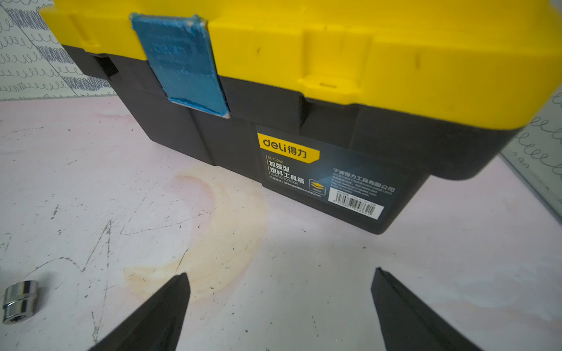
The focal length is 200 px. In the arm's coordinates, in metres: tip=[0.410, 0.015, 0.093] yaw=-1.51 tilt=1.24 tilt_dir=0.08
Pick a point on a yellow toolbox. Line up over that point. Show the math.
Yellow toolbox: at (273, 122)
Spot straight below the gripper: (285, 319)
Gap right in the image: about -0.002 m
Gap up in the image: about 0.080 m
Image right, in the arm's axes = (cos(yaw), sin(yaw)) = (cos(-1.51), sin(-1.51)) = (0.061, -0.998)
Image up, in the arm's axes = (-sin(yaw), cos(yaw)) = (0.998, 0.061)
Move = gap right * image right + gap up * image up = -0.002 * (0.061, -0.998) + 0.080 * (0.998, 0.061) = (0.080, 0.007) m
Goal = tip + move = (0.410, 0.015) + (0.080, 0.007) = (0.490, 0.022) m
Length of the move = sqrt(0.080^2 + 0.007^2) = 0.080 m
Lined up before the move (within 0.02 m)? 0.080 >= 0.02, so no
